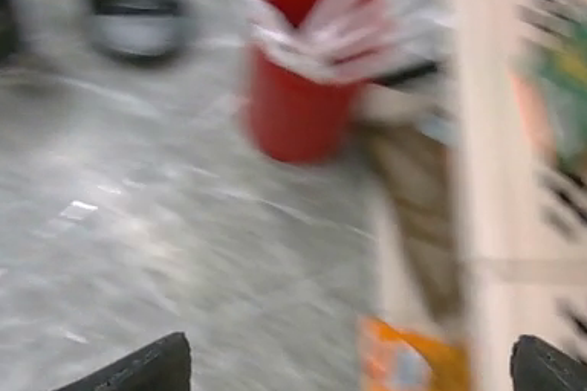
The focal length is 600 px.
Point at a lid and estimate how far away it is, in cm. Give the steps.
Location: (138, 22)
Opposite edges: (92, 10), (184, 10)
Apparent size = 184 − 92 = 92 px
Physical size ≈ 8.2 cm
Distance from the camera = focal length × physical size ÷ apparent size = 600 × 8.2 ÷ 92 = 53.5 cm
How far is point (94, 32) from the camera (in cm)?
55.6
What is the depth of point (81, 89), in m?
0.54
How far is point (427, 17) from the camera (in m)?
0.66
